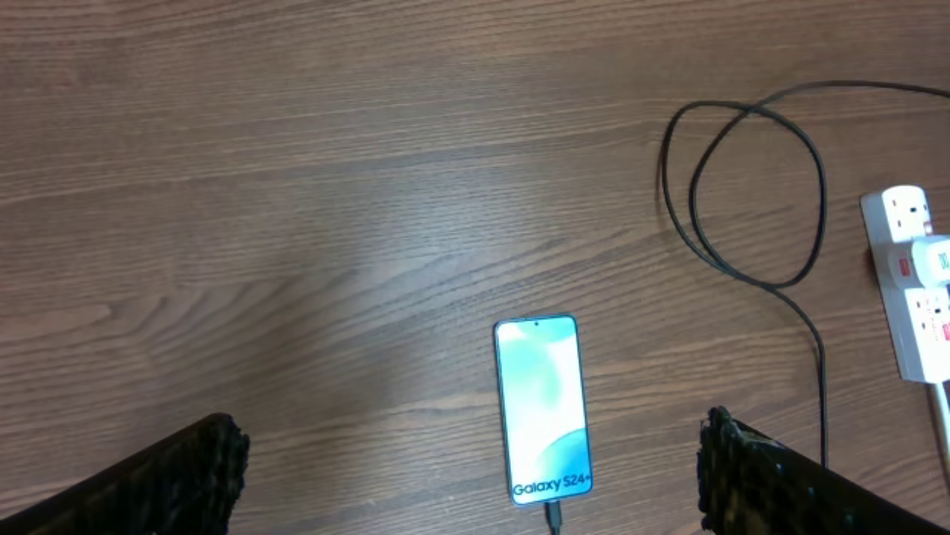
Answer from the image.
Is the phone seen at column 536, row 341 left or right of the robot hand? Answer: Right.
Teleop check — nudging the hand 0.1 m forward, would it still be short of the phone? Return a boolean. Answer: True
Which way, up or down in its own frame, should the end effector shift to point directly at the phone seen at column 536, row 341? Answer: Down.
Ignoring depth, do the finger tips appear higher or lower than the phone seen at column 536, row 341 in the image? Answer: Lower.
